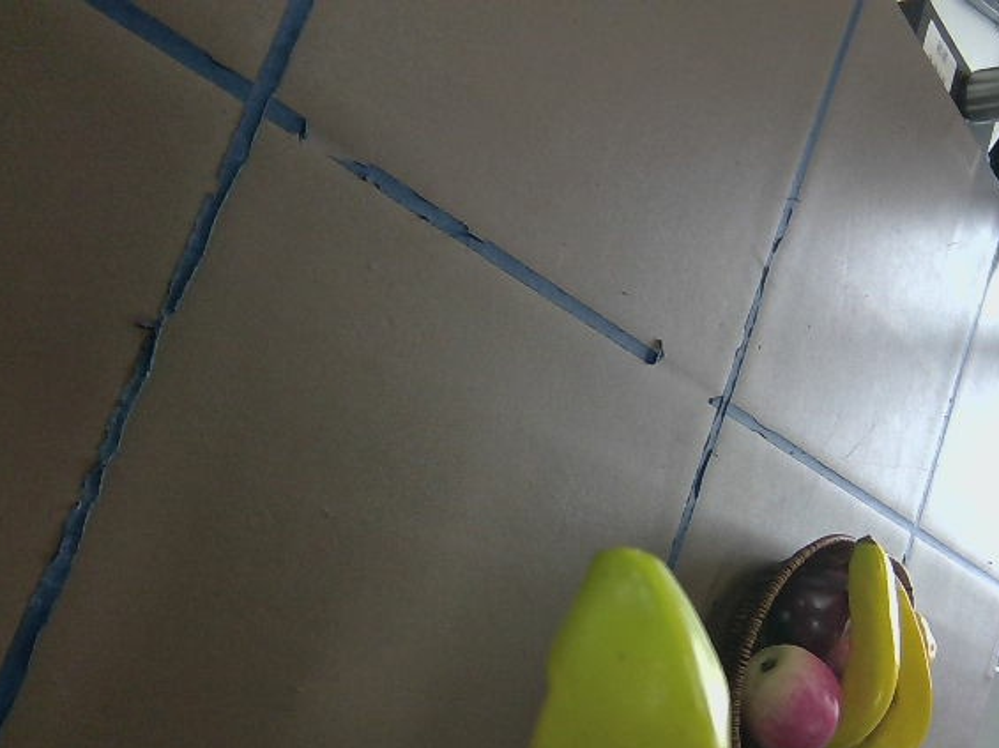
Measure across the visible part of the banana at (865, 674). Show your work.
Physical size ~ 15.8 cm
Edge pixels: (856, 744), (883, 550)
Size in pixels = sqrt((883 - 856)**2 + (744 - 550)**2) = 196 px
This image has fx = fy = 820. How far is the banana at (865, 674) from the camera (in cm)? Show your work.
Depth = focal length * physical size / size in pixels = 820 * 15.8 / 196 = 66.1 cm
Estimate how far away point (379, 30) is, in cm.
39.6
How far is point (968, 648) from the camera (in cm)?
106.8
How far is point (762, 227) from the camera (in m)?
0.63
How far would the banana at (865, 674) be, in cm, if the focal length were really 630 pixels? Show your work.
Depth = focal length * physical size / size in pixels = 630 * 15.8 / 196 = 50.8 cm
